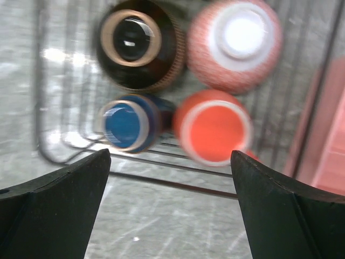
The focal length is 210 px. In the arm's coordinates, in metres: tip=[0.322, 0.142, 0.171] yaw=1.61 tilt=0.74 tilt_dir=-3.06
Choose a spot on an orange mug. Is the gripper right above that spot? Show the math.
Orange mug: pixel (214, 126)
Spot straight below the gripper: (178, 125)
Error right in the image ≈ 0.036 m
Error up in the image ≈ 0.016 m
Image right, in the arm's axes = (cos(yaw), sin(yaw)) = (cos(1.61), sin(1.61)) = (-0.039, 0.999)
Image up, in the arm's axes = (-sin(yaw), cos(yaw)) = (-0.999, -0.039)
Move = error right · image right + error up · image up = 0.036 · (-0.039, 0.999) + 0.016 · (-0.999, -0.039) = (-0.017, 0.035) m
New position = tip + move = (0.322, 0.142) + (-0.017, 0.035) = (0.305, 0.177) m
Length of the move = √((-0.017)² + 0.035²) = 0.039 m
Lined up (within 0.02 m)? 0.039 ≥ 0.02, so no
